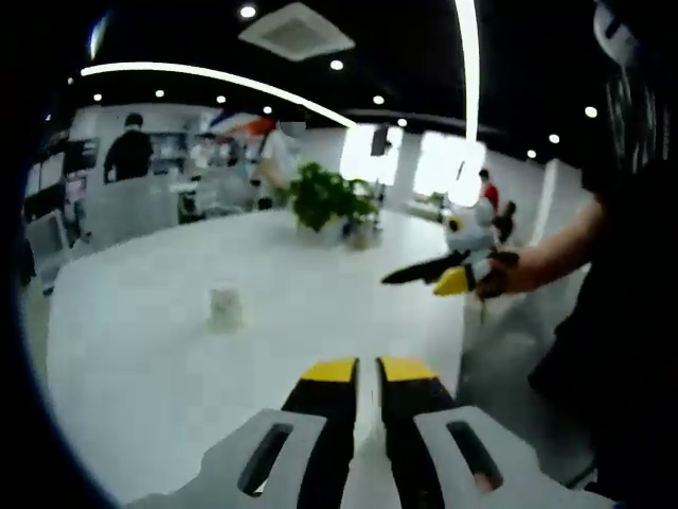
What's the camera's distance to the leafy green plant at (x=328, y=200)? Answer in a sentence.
The leafy green plant at (x=328, y=200) sits about 78.5 centimetres away.

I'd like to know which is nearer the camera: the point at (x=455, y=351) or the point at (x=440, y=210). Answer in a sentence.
The nearer one is the point at (x=455, y=351).

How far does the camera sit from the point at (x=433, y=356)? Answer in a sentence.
I'd estimate 39.2 centimetres.

